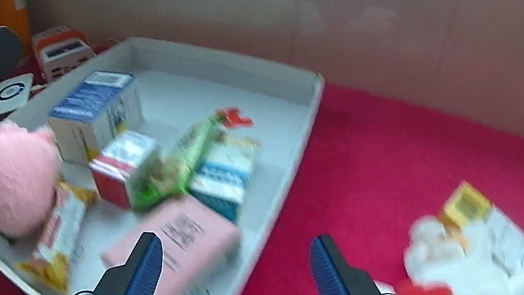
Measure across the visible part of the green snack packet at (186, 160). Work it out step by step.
True size ≈ 8.9 cm
Edge pixels: (141, 209), (219, 126)
Size in pixels = sqrt((219 - 141)^2 + (209 - 126)^2) = 114 px
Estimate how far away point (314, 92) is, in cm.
31.3
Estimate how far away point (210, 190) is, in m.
0.206
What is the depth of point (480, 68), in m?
0.309
